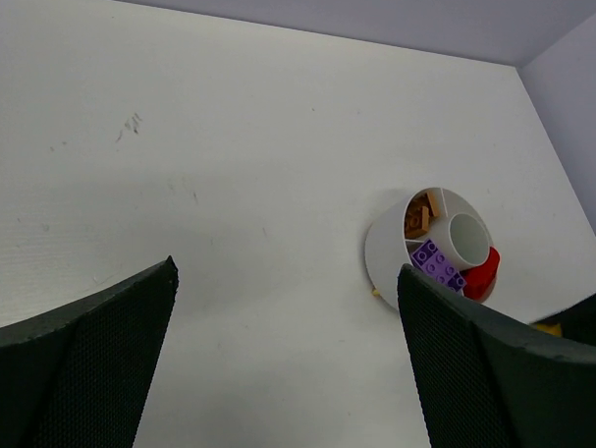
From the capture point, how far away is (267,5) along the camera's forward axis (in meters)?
0.536

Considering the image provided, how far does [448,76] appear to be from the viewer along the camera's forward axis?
740 mm

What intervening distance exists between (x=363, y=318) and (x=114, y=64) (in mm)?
416

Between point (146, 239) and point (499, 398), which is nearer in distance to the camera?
point (499, 398)

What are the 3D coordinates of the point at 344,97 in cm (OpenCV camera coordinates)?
(7.1, -19.3, 58.6)

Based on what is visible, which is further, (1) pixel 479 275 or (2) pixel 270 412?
(1) pixel 479 275

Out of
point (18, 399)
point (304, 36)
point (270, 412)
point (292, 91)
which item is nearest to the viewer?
point (18, 399)

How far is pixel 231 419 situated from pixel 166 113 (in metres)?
0.335

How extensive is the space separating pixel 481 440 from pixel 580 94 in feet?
3.207

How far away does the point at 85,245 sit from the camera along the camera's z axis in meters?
0.359

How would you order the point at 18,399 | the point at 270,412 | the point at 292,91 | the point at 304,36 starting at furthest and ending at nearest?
the point at 304,36 > the point at 292,91 > the point at 270,412 > the point at 18,399

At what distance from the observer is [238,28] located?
53.8 centimetres

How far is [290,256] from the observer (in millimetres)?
451

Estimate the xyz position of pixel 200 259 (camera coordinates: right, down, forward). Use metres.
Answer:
(-0.102, 0.038, 0.403)

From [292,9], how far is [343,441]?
564 millimetres

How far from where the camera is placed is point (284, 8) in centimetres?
54.8

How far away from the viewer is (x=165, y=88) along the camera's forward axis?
45.4cm

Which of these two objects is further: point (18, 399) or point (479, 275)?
point (479, 275)

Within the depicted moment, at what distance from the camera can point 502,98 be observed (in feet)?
2.635

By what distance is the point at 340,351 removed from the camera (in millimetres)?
438

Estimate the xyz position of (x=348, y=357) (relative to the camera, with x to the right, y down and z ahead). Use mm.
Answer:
(58, 153, 440)

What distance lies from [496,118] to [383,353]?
561mm

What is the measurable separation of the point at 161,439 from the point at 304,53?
0.528 metres
